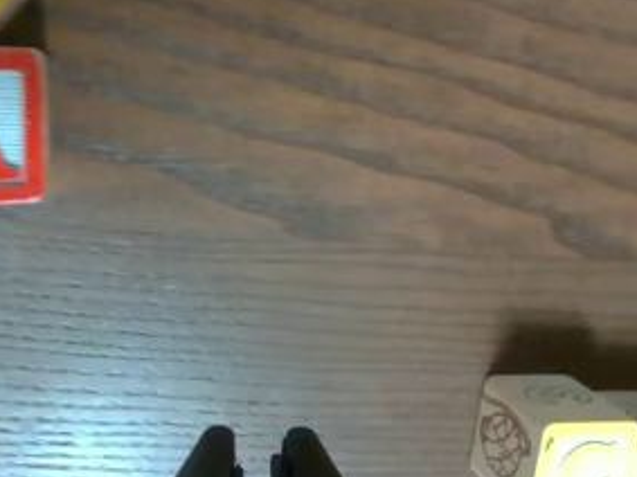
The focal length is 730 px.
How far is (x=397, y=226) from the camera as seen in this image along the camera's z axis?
7.93 inches

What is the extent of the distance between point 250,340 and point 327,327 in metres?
0.022

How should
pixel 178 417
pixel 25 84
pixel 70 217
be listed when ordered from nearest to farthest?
pixel 25 84, pixel 70 217, pixel 178 417

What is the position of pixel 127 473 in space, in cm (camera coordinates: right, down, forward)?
(-5.1, 6.3, 19.4)

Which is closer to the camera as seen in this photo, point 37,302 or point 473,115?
point 37,302

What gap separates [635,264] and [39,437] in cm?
17.9

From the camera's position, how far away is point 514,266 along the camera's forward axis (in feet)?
0.710

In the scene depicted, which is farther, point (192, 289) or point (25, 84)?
point (192, 289)

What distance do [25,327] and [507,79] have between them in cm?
14.1

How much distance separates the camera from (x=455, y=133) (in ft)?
0.656

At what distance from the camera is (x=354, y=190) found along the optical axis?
19.5cm

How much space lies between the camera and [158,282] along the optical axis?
18.4cm

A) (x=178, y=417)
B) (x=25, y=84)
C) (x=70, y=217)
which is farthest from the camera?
(x=178, y=417)

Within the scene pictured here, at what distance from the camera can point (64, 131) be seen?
16.7 centimetres

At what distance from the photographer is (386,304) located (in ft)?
0.676

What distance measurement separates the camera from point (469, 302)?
21.5 cm

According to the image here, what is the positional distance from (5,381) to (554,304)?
0.155 metres

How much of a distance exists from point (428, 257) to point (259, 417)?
0.210 ft

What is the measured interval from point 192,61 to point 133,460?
105 mm

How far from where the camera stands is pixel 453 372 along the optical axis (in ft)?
0.718

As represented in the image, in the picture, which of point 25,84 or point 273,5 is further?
point 273,5

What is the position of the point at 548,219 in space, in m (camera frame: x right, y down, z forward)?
(0.065, -0.006, 0.216)

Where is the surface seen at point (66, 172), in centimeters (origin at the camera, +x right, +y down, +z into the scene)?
(-6.0, -1.6, 17.0)
